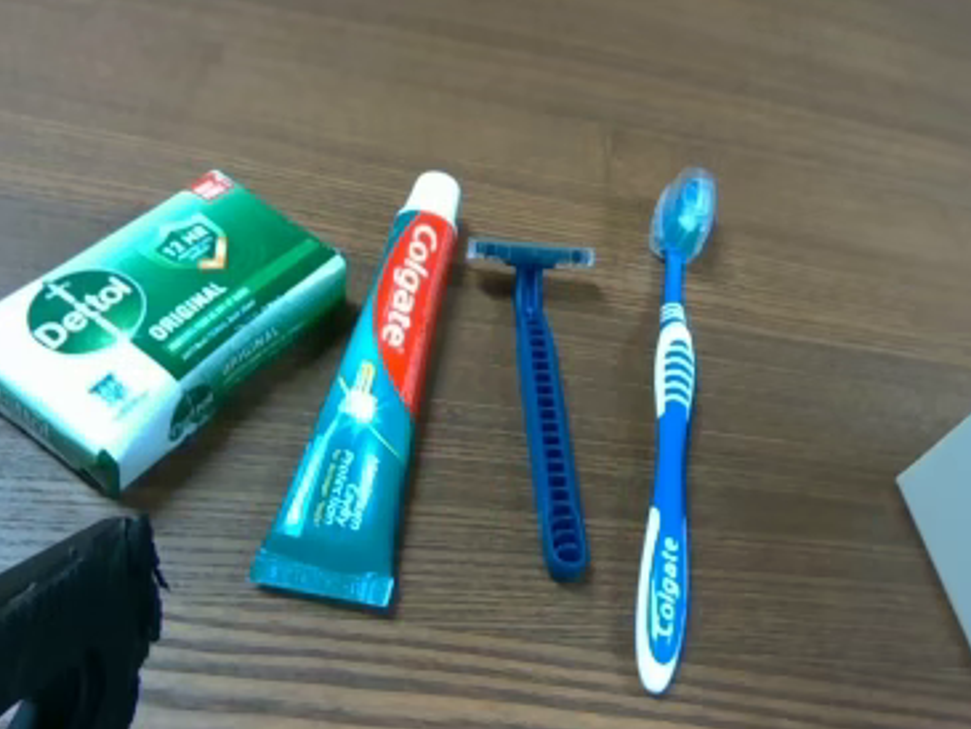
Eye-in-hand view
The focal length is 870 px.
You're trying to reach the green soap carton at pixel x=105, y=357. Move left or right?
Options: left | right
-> left
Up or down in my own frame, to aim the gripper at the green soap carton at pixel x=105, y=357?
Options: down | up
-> down
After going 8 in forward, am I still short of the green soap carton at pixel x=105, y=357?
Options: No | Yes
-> No
